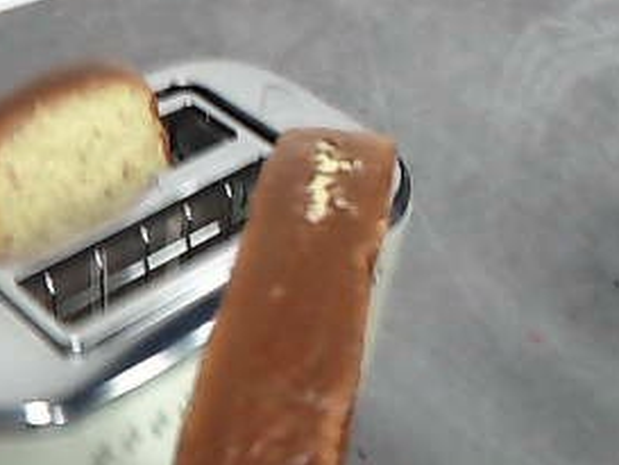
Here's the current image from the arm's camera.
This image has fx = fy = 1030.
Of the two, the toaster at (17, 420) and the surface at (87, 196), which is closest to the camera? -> The toaster at (17, 420).
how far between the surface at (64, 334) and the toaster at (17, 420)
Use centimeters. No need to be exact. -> About 4 cm.
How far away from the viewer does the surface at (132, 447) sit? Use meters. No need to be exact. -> About 0.39 m.
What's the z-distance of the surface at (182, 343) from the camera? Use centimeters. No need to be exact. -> About 38 cm.
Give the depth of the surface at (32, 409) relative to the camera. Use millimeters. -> About 346 mm.
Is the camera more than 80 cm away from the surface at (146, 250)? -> No.
